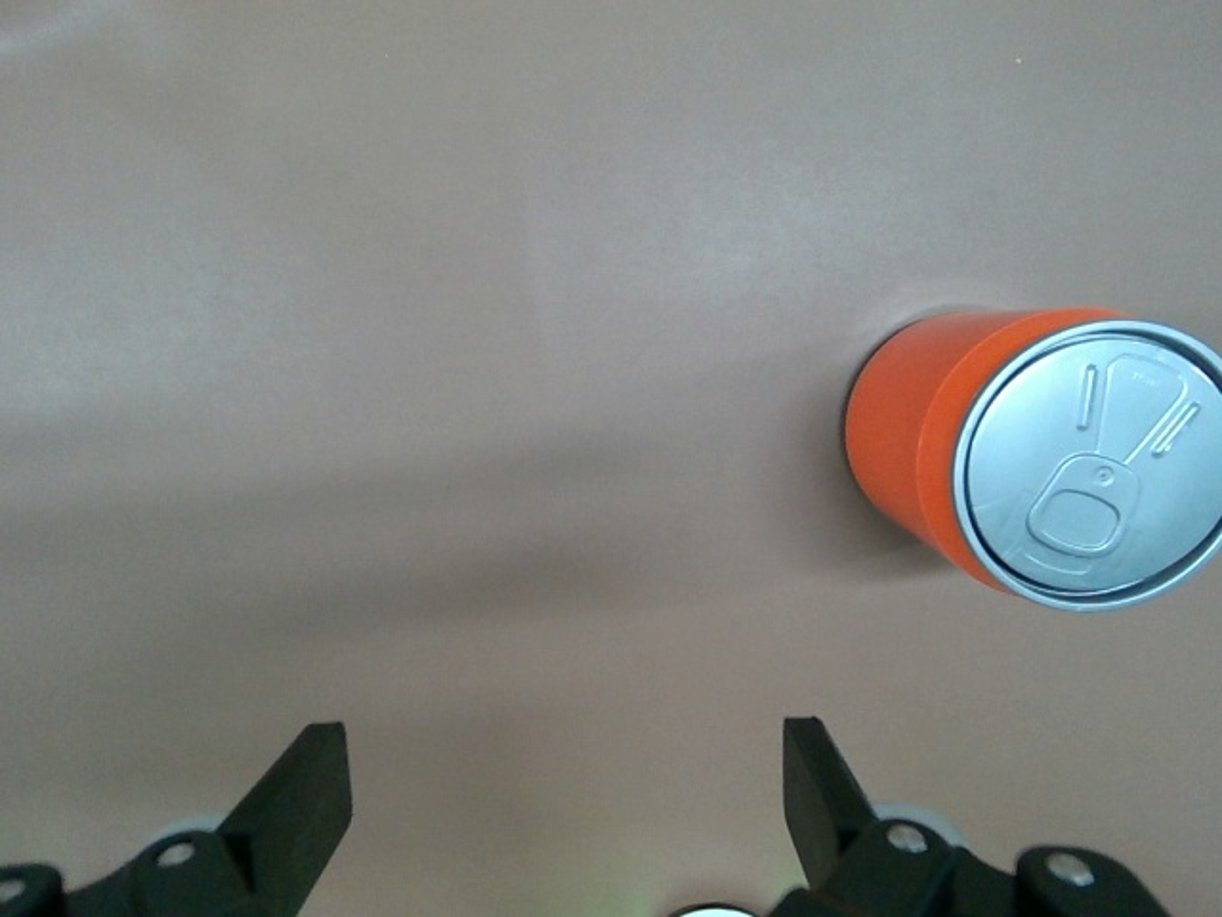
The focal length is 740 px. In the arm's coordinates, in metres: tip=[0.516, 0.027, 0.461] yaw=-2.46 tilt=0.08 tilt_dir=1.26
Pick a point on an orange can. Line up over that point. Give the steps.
Orange can: at (1041, 444)
Spot straight below the gripper: (636, 442)
Offset right in the image ≈ 0.234 m
Offset up in the image ≈ 0.025 m
Image right, in the arm's axes = (cos(yaw), sin(yaw)) = (cos(-2.46), sin(-2.46)) = (-0.777, -0.630)
Image up, in the arm's axes = (-sin(yaw), cos(yaw)) = (0.630, -0.777)
Move = offset right * image right + offset up * image up = 0.234 * (-0.777, -0.630) + 0.025 * (0.630, -0.777) = (-0.166, -0.167) m
Target = tip + move = (0.516, 0.027) + (-0.166, -0.167) = (0.350, -0.140) m
Distance to move = sqrt((-0.166)^2 + (-0.167)^2) = 0.235 m
Lined up before the move (within 0.02 m)? 0.235 >= 0.02, so no
